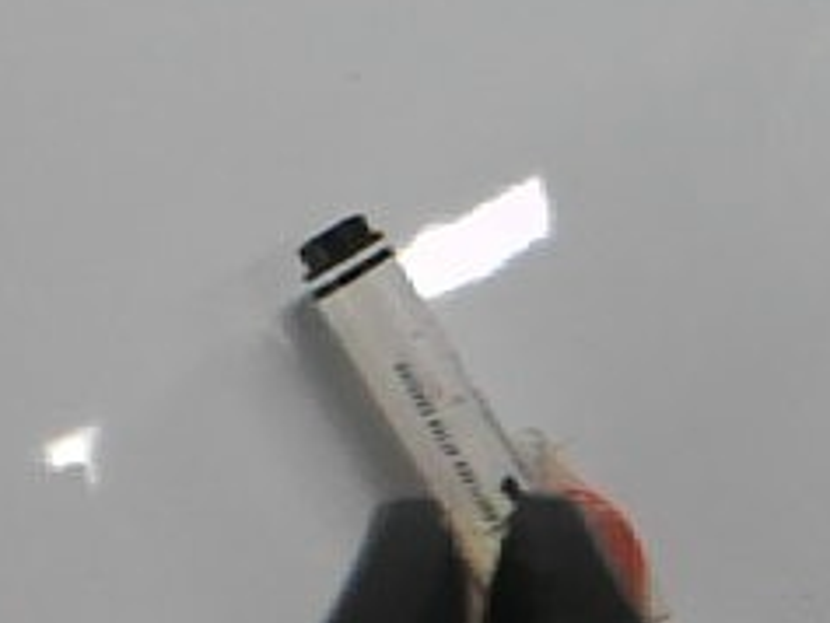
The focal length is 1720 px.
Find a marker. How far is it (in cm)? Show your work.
Location: (407, 362)
Edges: (388, 416), (463, 372)
Span in the image = √((463 - 388)² + (416 - 372)²) = 87 px
True span ≈ 1.4 cm
Depth = focal length × true span / span in the image = 1720 × 1.4 / 87 = 27.7 cm
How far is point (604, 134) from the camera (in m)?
0.309
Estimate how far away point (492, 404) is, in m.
0.296
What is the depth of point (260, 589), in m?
0.279
